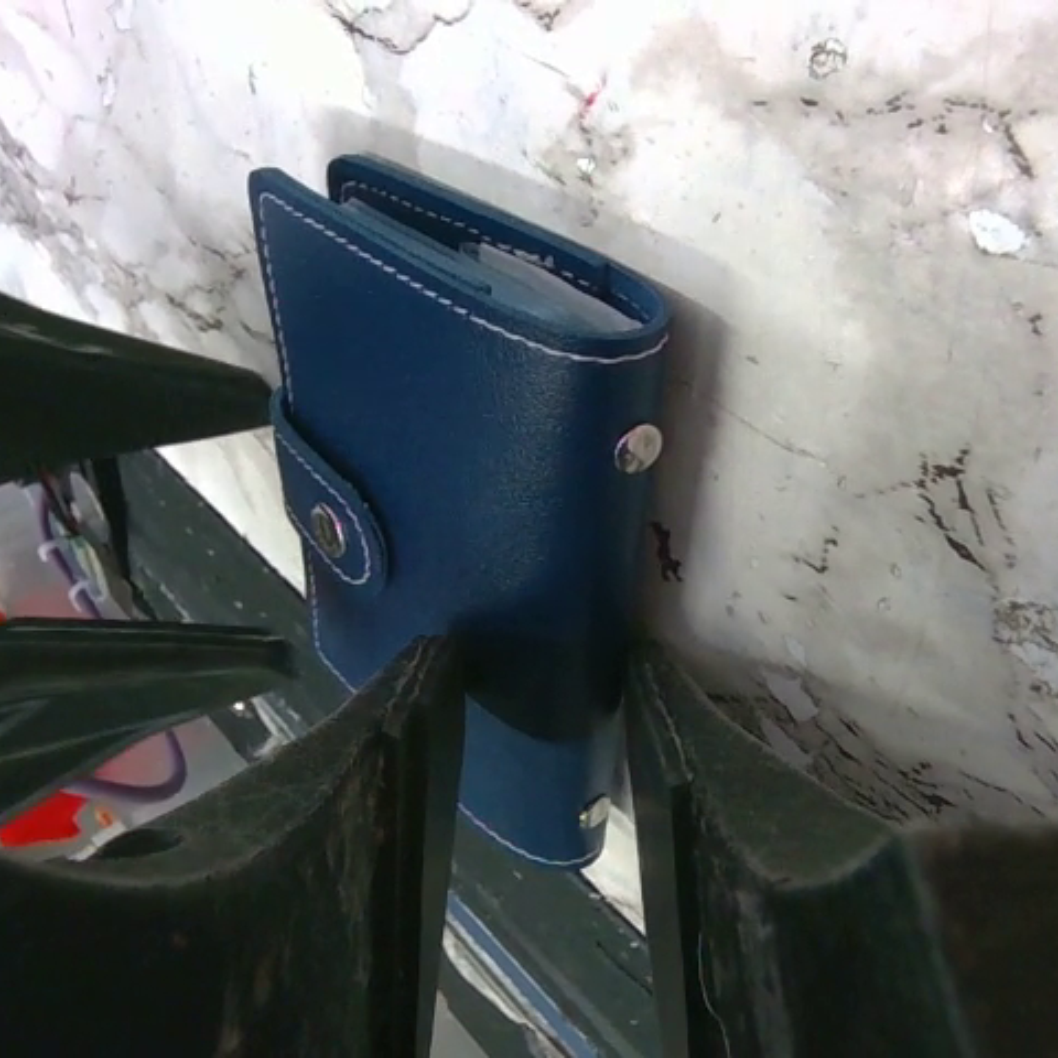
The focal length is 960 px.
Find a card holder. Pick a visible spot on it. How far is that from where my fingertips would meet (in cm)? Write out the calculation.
Where the fingertips would meet: pixel (543, 656), depth: about 14.9 cm
Card holder: pixel (470, 331), depth: about 11.7 cm
Ahead = object depth - fingertip depth = 11.7 - 14.9 = -3.2 cm
Right of the fingertips: about -0.8 cm
Down from the fingertips: about -4.4 cm
Distance = sqrt(ahead^2 + right^2 + down^2) = sqrt((-3.2)^2 + (-0.8)^2 + (-4.4)^2) = 5.5 cm
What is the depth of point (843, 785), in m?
0.130
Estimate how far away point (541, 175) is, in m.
0.125
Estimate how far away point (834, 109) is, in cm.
9.2
